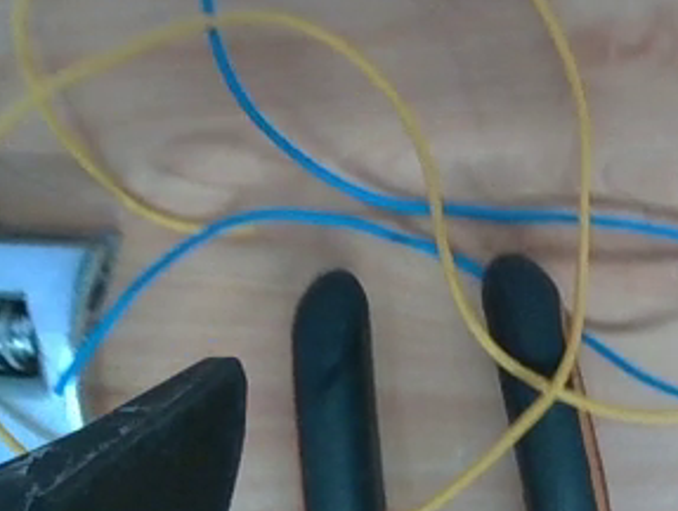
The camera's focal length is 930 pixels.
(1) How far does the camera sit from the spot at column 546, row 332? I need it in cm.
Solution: approx. 16.0 cm
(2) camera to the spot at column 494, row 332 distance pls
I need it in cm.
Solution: approx. 16.5 cm
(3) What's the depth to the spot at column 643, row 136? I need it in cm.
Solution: approx. 17.0 cm
